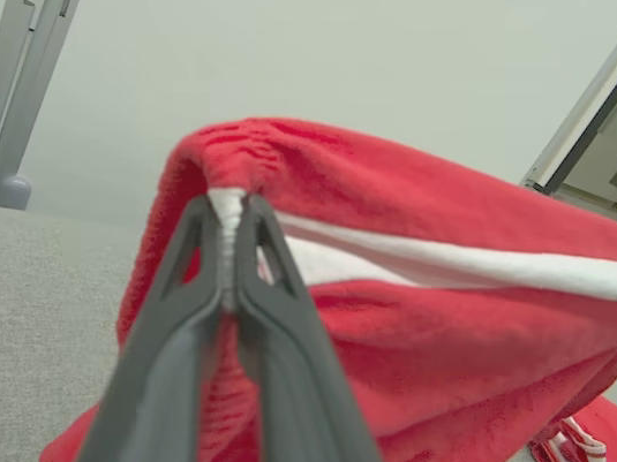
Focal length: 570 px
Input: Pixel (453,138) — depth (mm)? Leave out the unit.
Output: 1065
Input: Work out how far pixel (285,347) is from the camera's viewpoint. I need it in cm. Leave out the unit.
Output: 7
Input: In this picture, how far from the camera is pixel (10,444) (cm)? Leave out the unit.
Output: 26
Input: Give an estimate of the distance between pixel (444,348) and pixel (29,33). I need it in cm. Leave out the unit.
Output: 65
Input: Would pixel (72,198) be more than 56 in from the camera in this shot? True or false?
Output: False.
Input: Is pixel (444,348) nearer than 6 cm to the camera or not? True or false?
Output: False.
